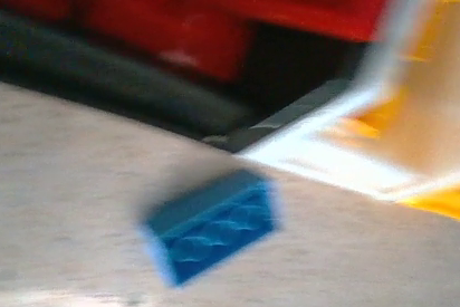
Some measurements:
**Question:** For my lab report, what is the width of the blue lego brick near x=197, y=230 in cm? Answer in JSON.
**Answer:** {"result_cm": 3.6}

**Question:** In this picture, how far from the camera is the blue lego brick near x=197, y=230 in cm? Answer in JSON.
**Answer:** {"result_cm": 20.1}

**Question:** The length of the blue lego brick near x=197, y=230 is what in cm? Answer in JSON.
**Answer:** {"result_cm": 6.4}

